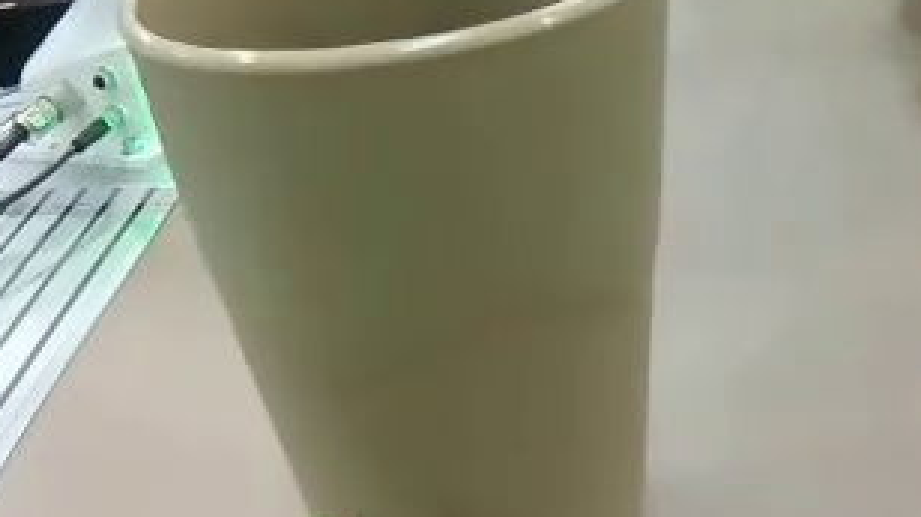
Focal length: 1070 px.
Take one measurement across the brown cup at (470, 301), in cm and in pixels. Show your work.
Real size ≈ 7.2 cm
Edge pixels: (218, 292), (651, 308)
Size in the image = sqrt((651 - 218)^2 + (308 - 292)^2) = 433 px
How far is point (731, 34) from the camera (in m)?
0.557
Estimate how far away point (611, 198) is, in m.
0.159
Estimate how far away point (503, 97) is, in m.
0.137
